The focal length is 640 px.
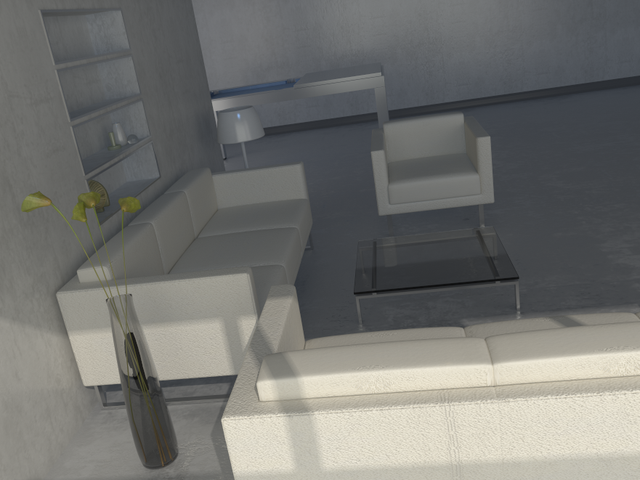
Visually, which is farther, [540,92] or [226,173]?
[540,92]

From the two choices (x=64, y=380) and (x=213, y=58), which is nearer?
(x=64, y=380)

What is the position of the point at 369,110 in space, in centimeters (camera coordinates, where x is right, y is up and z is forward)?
(66, 175, 869)

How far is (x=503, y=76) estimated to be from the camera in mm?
8402

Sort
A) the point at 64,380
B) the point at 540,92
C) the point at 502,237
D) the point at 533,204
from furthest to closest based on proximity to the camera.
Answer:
the point at 540,92
the point at 533,204
the point at 502,237
the point at 64,380

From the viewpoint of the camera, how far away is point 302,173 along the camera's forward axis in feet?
13.6

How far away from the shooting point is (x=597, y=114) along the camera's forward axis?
7.00 meters

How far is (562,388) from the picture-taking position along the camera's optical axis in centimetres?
148

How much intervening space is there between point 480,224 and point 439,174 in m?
0.43

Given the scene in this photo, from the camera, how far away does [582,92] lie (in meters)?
8.38

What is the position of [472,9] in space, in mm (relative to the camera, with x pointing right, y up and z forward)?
(1917, 2898, 8158)

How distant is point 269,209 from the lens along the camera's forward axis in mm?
3991

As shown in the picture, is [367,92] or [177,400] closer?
[177,400]

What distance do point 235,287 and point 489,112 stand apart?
6361 mm

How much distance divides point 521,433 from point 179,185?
2.71 meters

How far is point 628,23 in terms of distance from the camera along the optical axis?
318 inches

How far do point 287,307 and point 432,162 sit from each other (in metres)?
2.65

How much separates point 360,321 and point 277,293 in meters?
1.06

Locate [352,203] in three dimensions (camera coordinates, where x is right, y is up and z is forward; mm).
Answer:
(262, 293, 5200)

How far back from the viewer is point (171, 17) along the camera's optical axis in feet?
14.5

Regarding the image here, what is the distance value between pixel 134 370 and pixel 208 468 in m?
0.45

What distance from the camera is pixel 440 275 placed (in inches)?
124

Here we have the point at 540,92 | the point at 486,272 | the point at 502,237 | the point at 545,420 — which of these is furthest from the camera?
the point at 540,92
